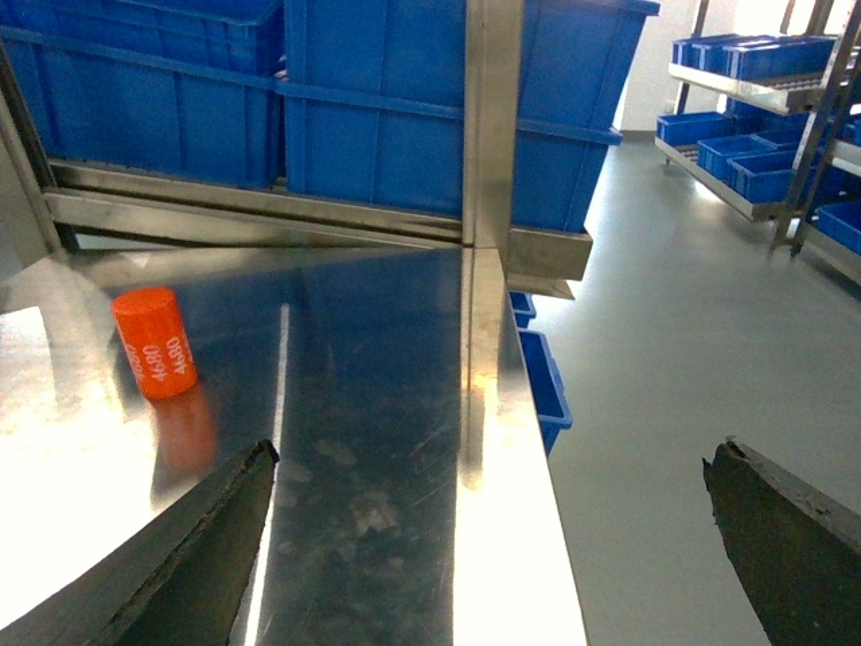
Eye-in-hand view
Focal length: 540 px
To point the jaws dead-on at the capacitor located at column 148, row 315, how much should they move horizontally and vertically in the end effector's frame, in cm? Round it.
Left 24 centimeters, down 12 centimeters

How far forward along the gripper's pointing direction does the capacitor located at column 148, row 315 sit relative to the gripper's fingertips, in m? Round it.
Approximately 0.28 meters

